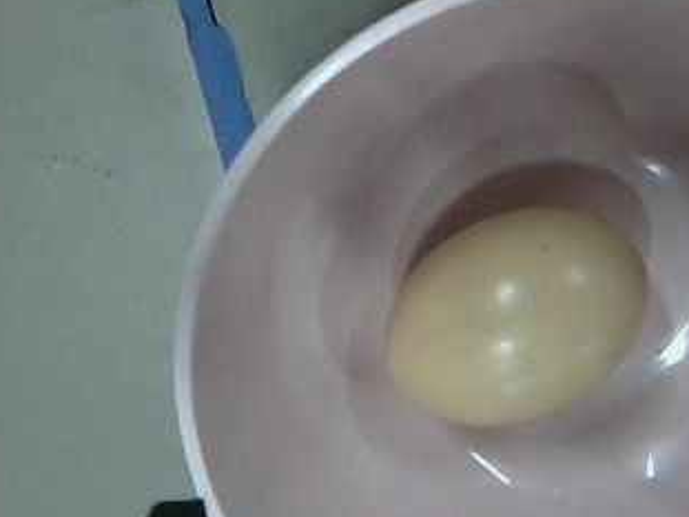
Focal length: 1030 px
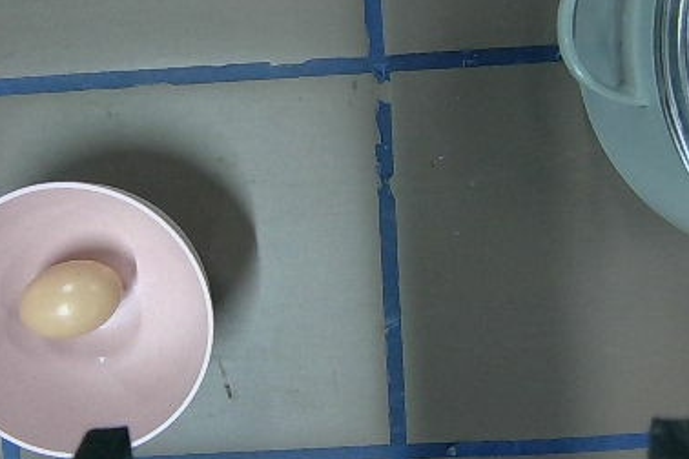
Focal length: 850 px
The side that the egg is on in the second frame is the left.
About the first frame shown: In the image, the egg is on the right.
